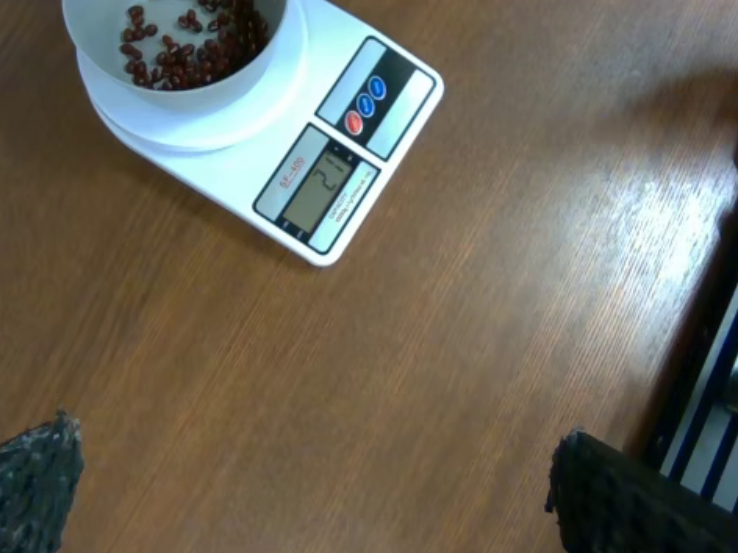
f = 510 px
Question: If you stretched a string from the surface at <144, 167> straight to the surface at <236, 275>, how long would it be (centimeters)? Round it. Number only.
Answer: 10

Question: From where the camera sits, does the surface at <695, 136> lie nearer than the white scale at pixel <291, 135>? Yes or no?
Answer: no

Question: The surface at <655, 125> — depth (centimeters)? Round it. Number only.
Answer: 37

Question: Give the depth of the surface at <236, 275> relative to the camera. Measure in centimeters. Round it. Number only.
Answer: 32

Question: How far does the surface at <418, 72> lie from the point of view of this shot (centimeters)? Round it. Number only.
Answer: 34

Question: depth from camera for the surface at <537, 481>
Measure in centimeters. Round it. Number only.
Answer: 32

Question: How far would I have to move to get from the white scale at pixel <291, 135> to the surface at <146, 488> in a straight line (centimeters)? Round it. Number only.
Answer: 24

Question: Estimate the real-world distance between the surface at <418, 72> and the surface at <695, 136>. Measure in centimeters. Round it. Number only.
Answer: 20

